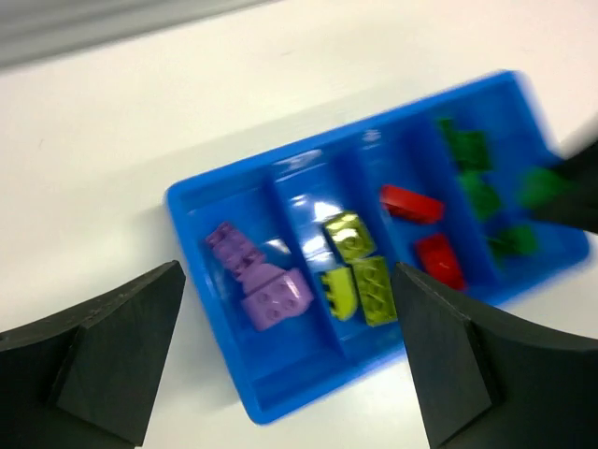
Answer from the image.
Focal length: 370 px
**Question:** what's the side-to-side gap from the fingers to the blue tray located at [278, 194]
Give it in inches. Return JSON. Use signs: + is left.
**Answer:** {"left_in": 0.5}

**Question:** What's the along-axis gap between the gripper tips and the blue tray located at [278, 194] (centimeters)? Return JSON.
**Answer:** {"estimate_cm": 15.7}

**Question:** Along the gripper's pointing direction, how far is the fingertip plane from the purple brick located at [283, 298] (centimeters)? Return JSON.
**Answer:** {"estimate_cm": 7.3}

